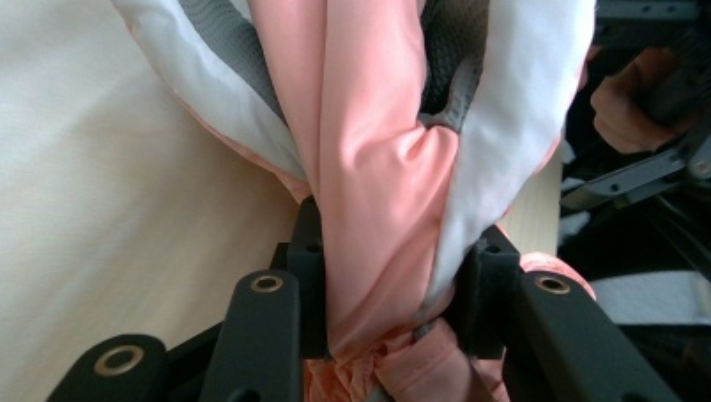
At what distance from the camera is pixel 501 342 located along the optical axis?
81mm

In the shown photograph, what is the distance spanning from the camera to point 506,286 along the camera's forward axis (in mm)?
77

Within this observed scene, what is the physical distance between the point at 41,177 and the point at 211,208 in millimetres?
51

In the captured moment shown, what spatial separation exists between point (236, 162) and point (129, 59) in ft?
0.174

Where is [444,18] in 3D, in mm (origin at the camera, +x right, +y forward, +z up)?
(20, 87, 41)

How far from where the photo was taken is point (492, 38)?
0.068 meters

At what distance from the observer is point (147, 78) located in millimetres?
143

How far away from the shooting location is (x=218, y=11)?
0.088 metres

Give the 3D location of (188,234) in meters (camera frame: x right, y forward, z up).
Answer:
(-0.059, 0.134, -0.012)

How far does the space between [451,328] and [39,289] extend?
113 mm

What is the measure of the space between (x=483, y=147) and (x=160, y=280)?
109mm

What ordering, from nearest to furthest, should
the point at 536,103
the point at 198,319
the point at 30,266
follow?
the point at 536,103
the point at 30,266
the point at 198,319

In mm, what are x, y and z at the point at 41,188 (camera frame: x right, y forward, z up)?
(-95, 114, 4)

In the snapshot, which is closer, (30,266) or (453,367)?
(453,367)

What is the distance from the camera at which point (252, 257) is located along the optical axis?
145mm

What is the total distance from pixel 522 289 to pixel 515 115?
0.105 feet

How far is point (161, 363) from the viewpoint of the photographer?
5.5cm

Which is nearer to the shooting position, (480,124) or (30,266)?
(480,124)

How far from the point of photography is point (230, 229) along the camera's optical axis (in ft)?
0.471

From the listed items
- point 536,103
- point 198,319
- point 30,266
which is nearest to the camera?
point 536,103

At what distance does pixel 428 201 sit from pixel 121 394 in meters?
0.057

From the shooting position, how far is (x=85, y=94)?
128mm

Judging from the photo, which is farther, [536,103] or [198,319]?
[198,319]
